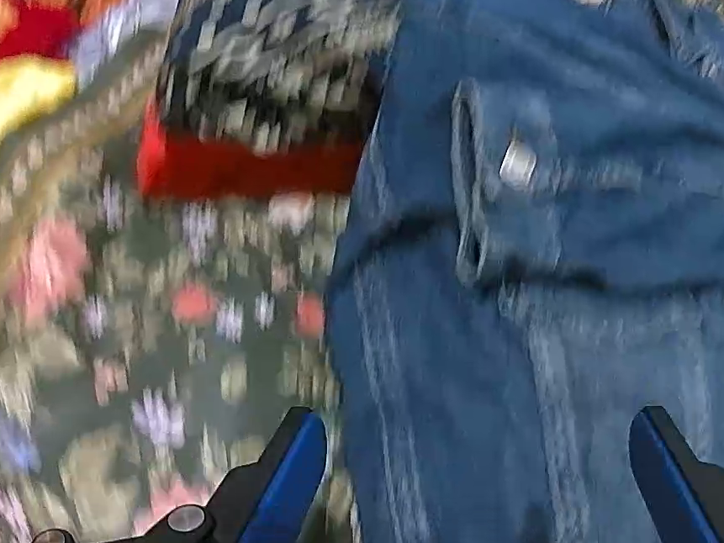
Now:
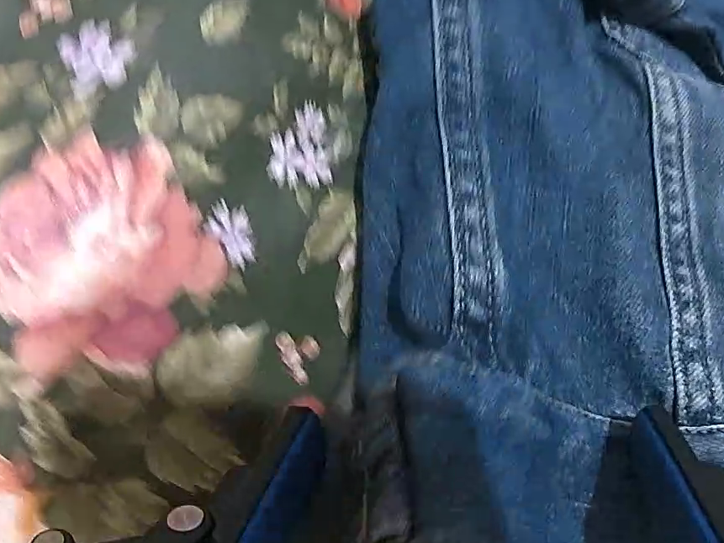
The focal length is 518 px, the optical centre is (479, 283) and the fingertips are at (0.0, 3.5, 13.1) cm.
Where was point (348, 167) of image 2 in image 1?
[340, 457]
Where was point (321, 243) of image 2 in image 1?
[336, 507]
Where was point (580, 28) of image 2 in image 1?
[476, 309]
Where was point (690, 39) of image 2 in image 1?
[576, 276]
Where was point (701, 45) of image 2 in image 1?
[586, 278]
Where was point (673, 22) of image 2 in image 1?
[555, 274]
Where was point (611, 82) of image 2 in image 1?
[504, 350]
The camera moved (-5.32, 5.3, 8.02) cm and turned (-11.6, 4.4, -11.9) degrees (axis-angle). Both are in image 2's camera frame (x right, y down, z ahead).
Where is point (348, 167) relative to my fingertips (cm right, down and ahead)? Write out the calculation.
Match in image 1: (340, 457)
Lens distortion: too large to triangulate
Depth ≈ 14.8 cm
Right of the camera ≈ -3.9 cm
Down from the camera ≈ -3.4 cm
From the fingertips = (right, down, depth) − fingertips = (-3.9, -3.4, 14.8) − (0.0, 3.5, 13.1) = (-3.9, -6.9, 1.7) cm
Between the fingers? no
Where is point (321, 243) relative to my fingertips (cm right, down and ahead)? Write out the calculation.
Match in image 1: (336, 507)
Lens distortion: too large to triangulate
Depth ≈ 13.8 cm
Right of the camera = (x − centre x) × depth / focal length = (321 − 479) × 13.8 / 518 = -4.2 cm
Down from the camera = (y − centre y) × depth / focal length = (243 − 283) × 13.8 / 518 = -1.1 cm
From the fingertips = (right, down, depth) − fingertips = (-4.2, -1.1, 13.8) − (0.0, 3.5, 13.1) = (-4.2, -4.6, 0.7) cm
Between the fingers? no
